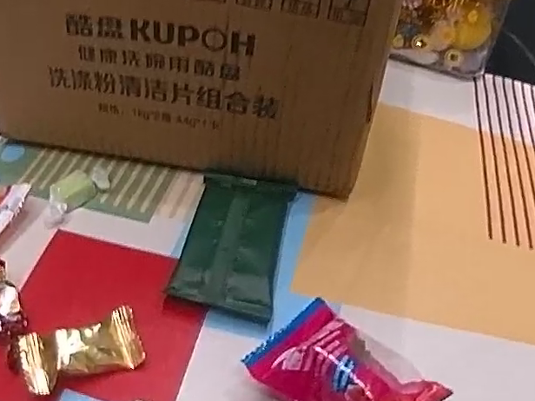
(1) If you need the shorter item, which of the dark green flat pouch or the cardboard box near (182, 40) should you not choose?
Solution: The cardboard box
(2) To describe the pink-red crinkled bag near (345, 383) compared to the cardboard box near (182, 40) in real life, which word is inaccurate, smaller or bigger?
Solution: Bigger
